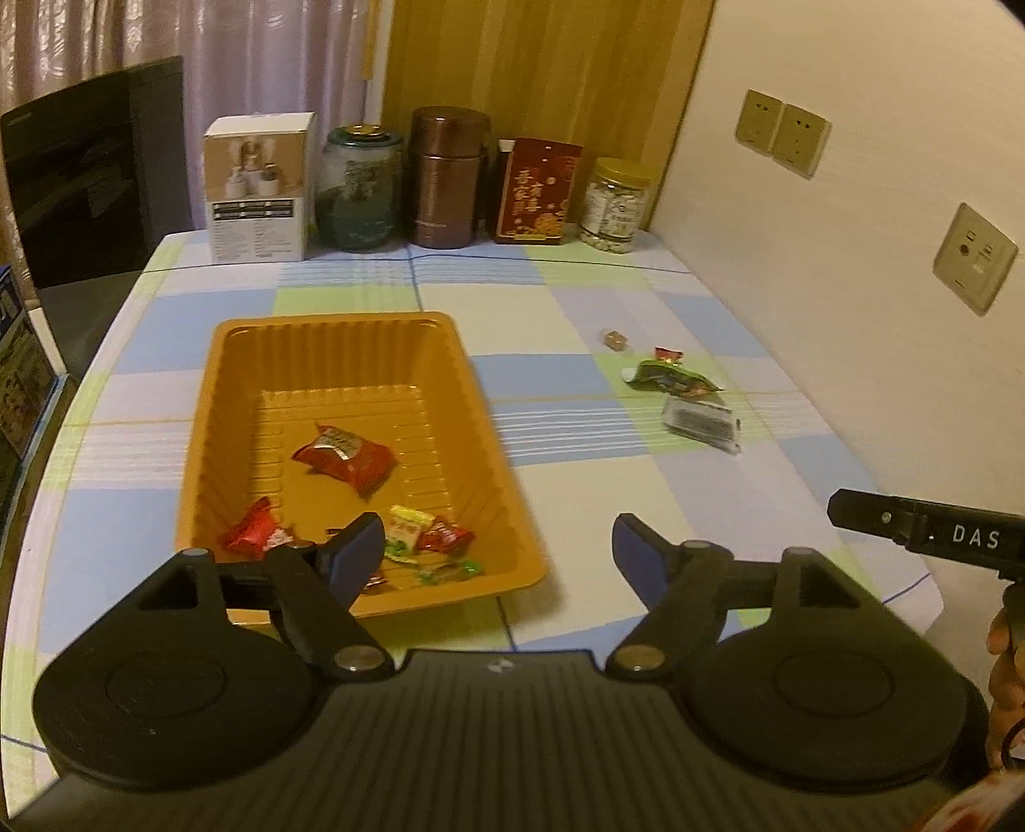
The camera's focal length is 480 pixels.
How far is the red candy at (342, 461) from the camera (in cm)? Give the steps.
True span ≈ 3.6 cm
Endpoints: (334, 477), (357, 435)
Span in the image = √((357 - 334)² + (477 - 435)²) = 48 px
Distance = focal length × true span / span in the image = 480 × 3.6 / 48 = 36.0 cm
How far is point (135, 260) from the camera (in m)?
0.651
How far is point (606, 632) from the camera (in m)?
0.296
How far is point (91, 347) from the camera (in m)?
0.713
